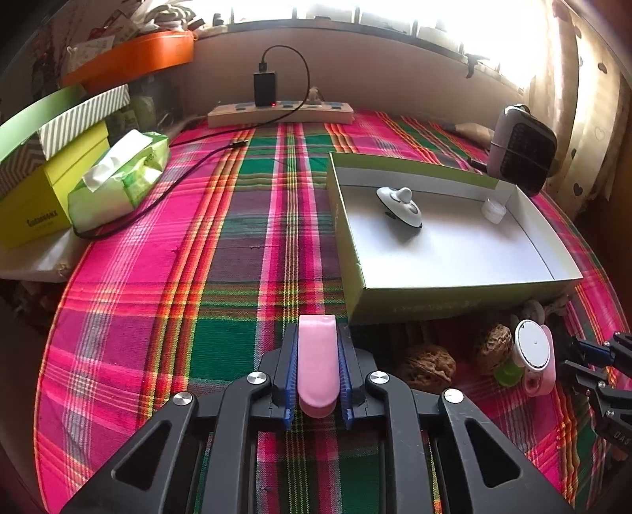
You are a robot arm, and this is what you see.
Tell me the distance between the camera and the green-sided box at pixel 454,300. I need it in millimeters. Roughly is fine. Around 120 millimeters.
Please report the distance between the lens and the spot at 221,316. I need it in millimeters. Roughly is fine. Its depth is about 134 millimeters.
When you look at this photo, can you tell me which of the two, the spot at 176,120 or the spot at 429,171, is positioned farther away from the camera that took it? The spot at 176,120 lies farther out.
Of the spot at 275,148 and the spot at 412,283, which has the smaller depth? It's the spot at 412,283.
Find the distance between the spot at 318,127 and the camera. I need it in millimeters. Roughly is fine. I'd say 342 millimeters.
